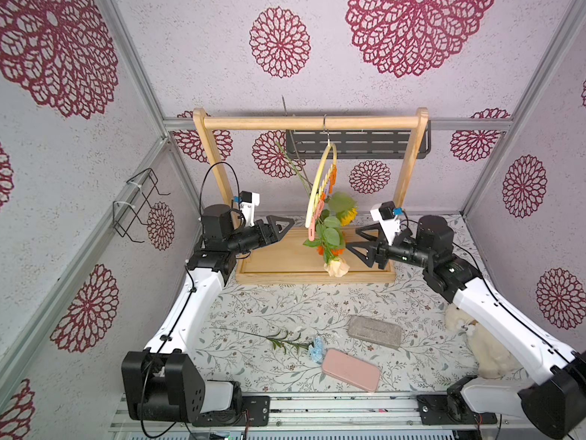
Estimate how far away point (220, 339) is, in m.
0.89
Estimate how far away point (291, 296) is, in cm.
98.7
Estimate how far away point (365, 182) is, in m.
1.17
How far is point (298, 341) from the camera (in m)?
0.88
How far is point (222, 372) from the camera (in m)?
0.82
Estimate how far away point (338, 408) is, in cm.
77.2
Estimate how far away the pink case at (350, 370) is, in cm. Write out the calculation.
Actual span ≈ 17.7 cm
Endpoints: (321, 359), (380, 381)
Span in the image = sqrt((380 - 321)^2 + (381 - 359)^2) = 63 px
Focal length ≈ 280 px
Distance from the camera = focal length * actual span / span in the image = 280 * 17.7 / 63 = 78.7 cm
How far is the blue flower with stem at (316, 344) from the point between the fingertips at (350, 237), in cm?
35.5
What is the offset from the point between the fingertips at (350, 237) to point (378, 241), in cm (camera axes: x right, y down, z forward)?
5.6, 1.0, -7.1
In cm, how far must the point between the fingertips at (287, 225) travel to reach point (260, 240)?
10.2
